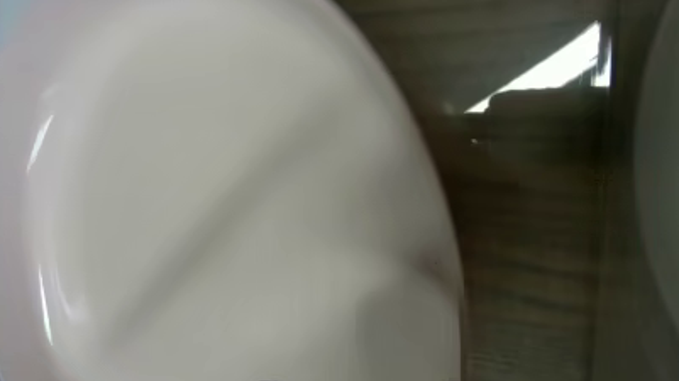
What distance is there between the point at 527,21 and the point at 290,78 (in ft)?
0.230

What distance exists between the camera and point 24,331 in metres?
0.209

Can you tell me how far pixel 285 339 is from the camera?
0.178 metres

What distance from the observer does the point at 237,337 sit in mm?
183

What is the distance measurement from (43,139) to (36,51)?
0.031 metres

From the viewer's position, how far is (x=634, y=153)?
0.146m

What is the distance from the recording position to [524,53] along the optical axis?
15.3 cm

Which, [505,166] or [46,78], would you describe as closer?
[505,166]

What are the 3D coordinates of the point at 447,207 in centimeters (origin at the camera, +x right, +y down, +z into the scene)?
(3.3, 0.5, 16.4)

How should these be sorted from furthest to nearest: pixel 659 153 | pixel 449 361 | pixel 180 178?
pixel 180 178 → pixel 449 361 → pixel 659 153

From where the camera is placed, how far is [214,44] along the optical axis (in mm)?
177

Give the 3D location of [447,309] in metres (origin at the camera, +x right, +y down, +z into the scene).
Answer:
(0.033, 0.036, 0.165)

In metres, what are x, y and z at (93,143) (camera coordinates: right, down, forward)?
(-0.087, -0.017, 0.196)

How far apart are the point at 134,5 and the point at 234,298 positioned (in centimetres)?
10.3

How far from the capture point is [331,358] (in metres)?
0.173

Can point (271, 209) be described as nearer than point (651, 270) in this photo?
No

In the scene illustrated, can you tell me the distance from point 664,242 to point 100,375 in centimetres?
19.3

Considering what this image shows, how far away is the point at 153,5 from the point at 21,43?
55mm

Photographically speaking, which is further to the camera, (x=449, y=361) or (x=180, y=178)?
(x=180, y=178)

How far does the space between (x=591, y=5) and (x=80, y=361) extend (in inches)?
8.19

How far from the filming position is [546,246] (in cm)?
15.6

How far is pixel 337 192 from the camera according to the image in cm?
16.8

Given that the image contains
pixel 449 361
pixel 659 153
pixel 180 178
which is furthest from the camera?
pixel 180 178
